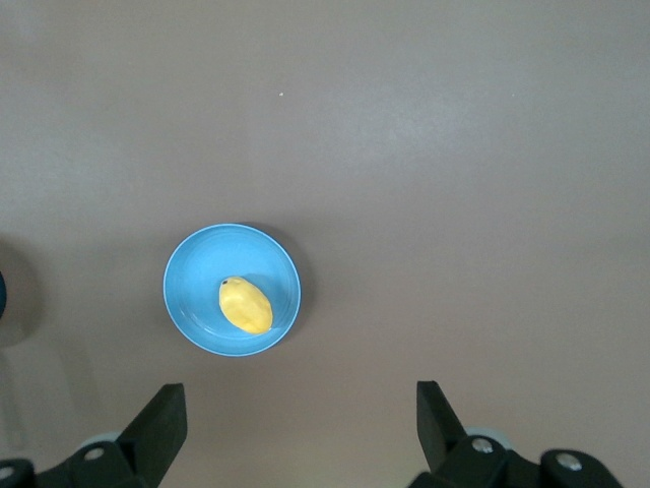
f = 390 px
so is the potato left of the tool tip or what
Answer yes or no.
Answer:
yes
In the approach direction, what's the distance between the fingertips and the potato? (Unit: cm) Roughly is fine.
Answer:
36
